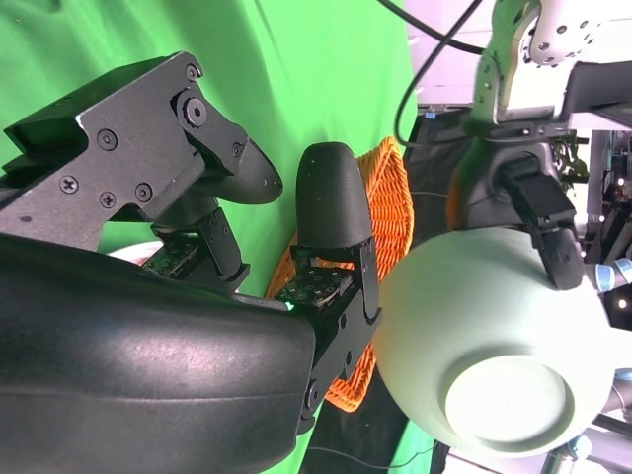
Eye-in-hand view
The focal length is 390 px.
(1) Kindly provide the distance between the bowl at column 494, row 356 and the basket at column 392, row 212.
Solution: ~12.5 inches
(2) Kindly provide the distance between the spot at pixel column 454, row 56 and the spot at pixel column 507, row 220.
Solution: ~92.4 inches
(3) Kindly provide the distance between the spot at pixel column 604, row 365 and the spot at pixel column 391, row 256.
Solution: ~12.1 inches
